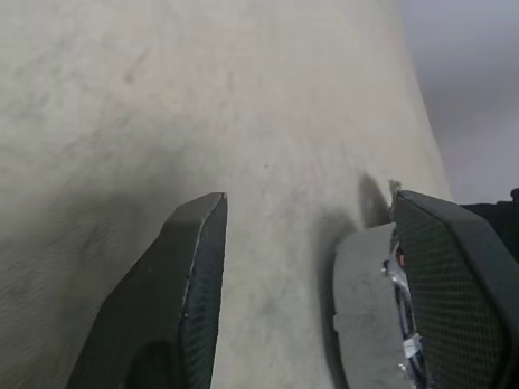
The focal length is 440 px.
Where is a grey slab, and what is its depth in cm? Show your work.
Pixel: (368, 332)
Endpoints: (338, 341), (401, 330)
Size in the image = √((401 - 338)² + (341 - 330)²) = 64 px
Actual size ≈ 2.4 cm
Distance = focal length · actual size / size in the image = 440 · 2.4 / 64 = 16.5 cm
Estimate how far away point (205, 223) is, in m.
0.080
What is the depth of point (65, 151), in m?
0.093
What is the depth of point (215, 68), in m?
0.157
